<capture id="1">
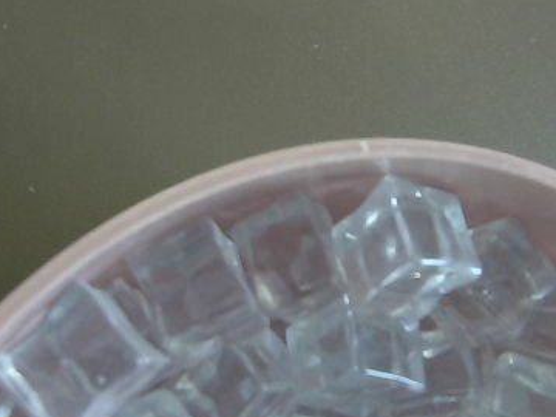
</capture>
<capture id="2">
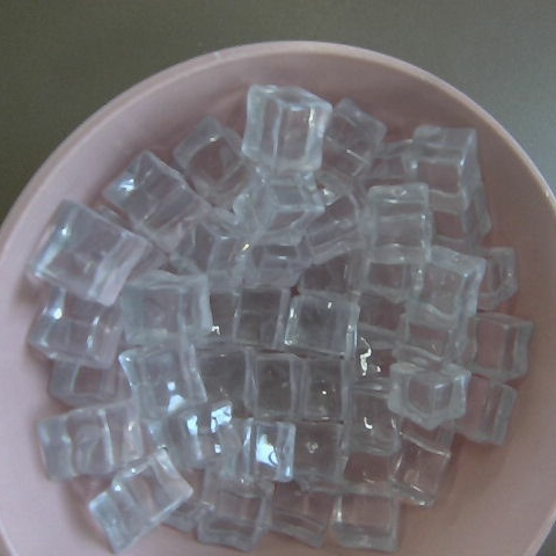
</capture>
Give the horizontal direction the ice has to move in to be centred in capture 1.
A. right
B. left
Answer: B. left
